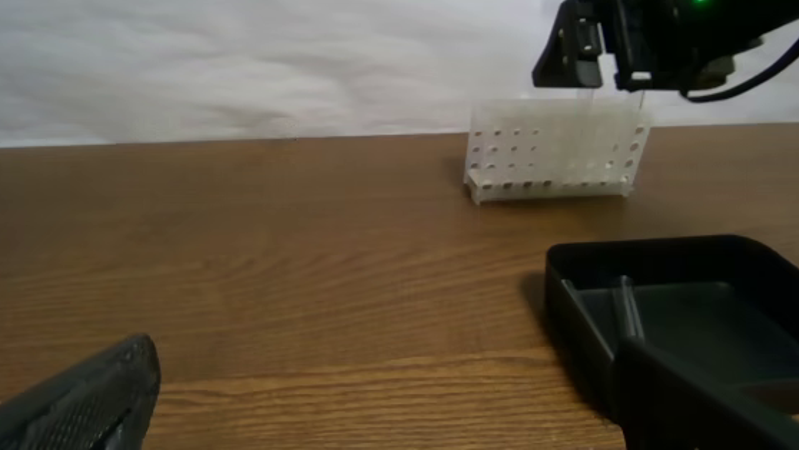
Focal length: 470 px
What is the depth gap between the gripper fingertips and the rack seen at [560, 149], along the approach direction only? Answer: Looks like 15.0 inches.
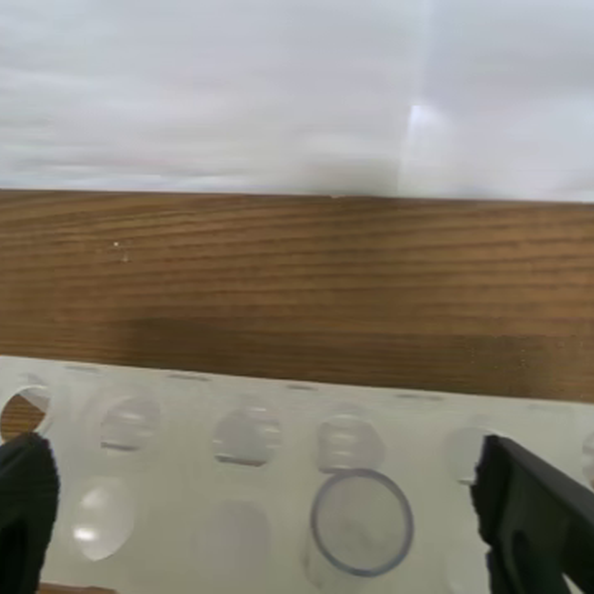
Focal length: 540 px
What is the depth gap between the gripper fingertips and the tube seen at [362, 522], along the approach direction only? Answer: Looks like 0.5 inches.
